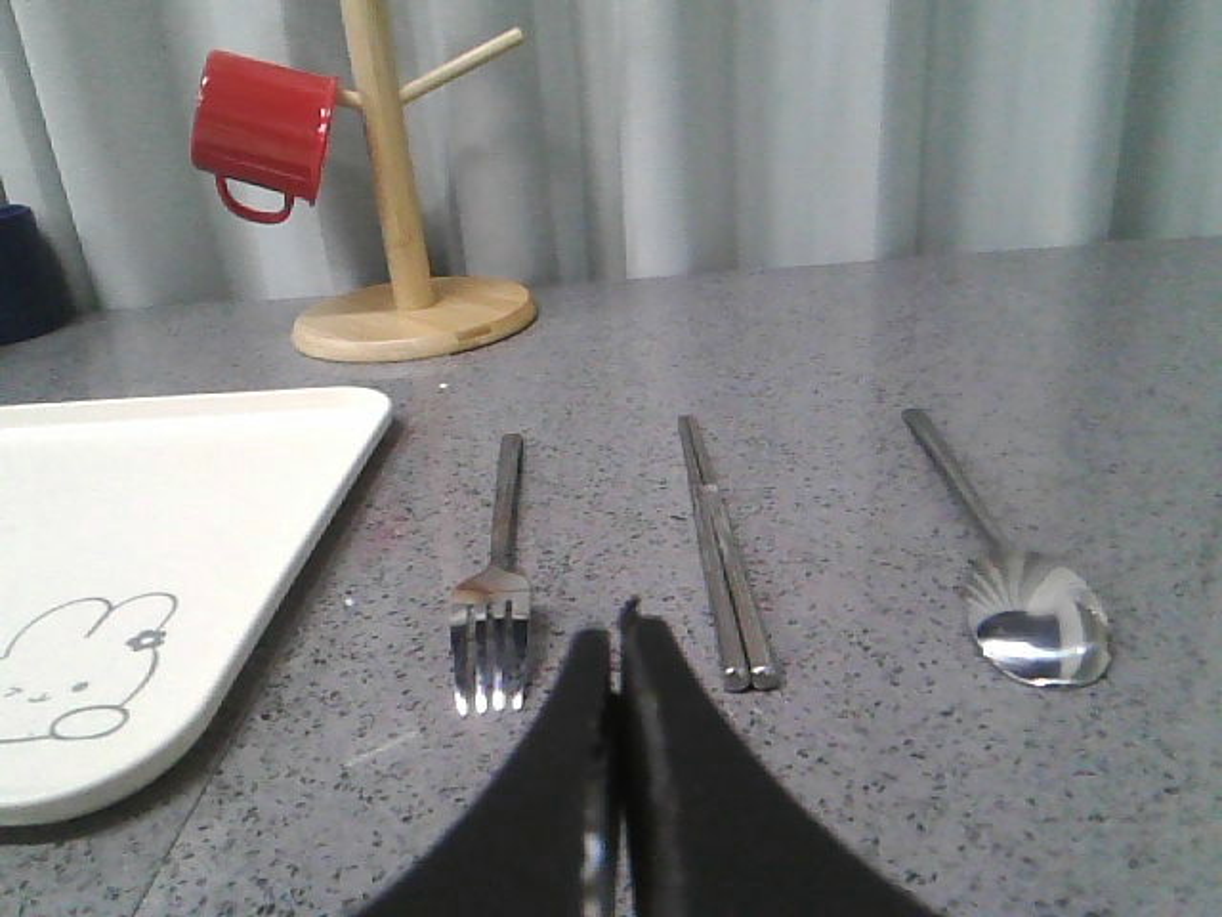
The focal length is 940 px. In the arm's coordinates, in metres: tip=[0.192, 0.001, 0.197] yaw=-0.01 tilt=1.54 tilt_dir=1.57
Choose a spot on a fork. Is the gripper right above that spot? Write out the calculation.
Fork: at (499, 583)
Going straight down, the gripper lands: below the image
Error right in the image ≈ -0.046 m
Error up in the image ≈ 0.155 m
Image right, in the arm's axes = (cos(yaw), sin(yaw)) = (cos(-0.01), sin(-0.01)) = (1.000, -0.010)
Image up, in the arm's axes = (-sin(yaw), cos(yaw)) = (0.010, 1.000)
Move = error right × image right + error up × image up = -0.046 × (1.000, -0.010) + 0.155 × (0.010, 1.000) = (-0.044, 0.155) m
Target = tip + move = (0.192, 0.001) + (-0.044, 0.155) = (0.148, 0.156) m
Distance to move = √((-0.044)² + 0.155²) = 0.161 m
Lined up (within 0.02 m)? 0.161 ≥ 0.02, so no
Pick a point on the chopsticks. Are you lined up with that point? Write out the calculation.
Chopsticks: at (726, 562)
Going straight down, the gripper lands: below the image
Error right in the image ≈ 0.026 m
Error up in the image ≈ 0.179 m
Image right, in the arm's axes = (cos(yaw), sin(yaw)) = (cos(-0.01), sin(-0.01)) = (1.000, -0.010)
Image up, in the arm's axes = (-sin(yaw), cos(yaw)) = (0.010, 1.000)
Move = error right × image right + error up × image up = 0.026 × (1.000, -0.010) + 0.179 × (0.010, 1.000) = (0.028, 0.179) m
Target = tip + move = (0.192, 0.001) + (0.028, 0.179) = (0.220, 0.180) m
Distance to move = √(0.028² + 0.179²) = 0.181 m
Lined up (within 0.02 m)? 0.181 ≥ 0.02, so no
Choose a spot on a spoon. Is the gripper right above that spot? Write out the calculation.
Spoon: at (1003, 554)
Going straight down, the gripper lands: below the image
Error right in the image ≈ 0.115 m
Error up in the image ≈ 0.176 m
Image right, in the arm's axes = (cos(yaw), sin(yaw)) = (cos(-0.01), sin(-0.01)) = (1.000, -0.010)
Image up, in the arm's axes = (-sin(yaw), cos(yaw)) = (0.010, 1.000)
Move = error right × image right + error up × image up = 0.115 × (1.000, -0.010) + 0.176 × (0.010, 1.000) = (0.117, 0.175) m
Target = tip + move = (0.192, 0.001) + (0.117, 0.175) = (0.309, 0.176) m
Distance to move = √(0.117² + 0.175²) = 0.211 m
Lined up (within 0.02 m)? 0.211 ≥ 0.02, so no
